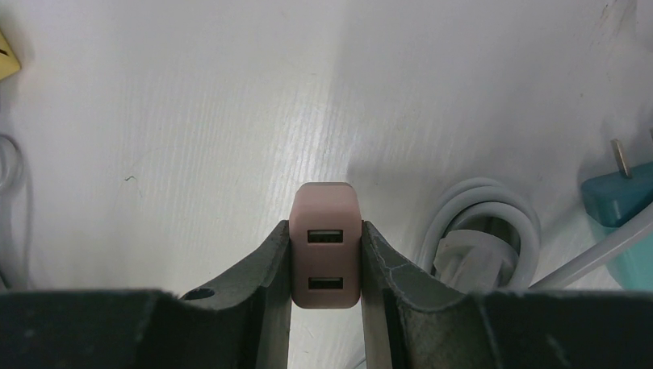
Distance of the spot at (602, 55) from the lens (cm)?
Approximately 14.0cm.
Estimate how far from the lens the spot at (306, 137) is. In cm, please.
The depth is 19.1cm.
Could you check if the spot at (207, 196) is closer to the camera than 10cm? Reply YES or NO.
NO
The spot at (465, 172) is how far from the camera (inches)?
Around 6.6in.
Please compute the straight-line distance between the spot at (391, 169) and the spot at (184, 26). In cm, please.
Straight line: 14.5cm.
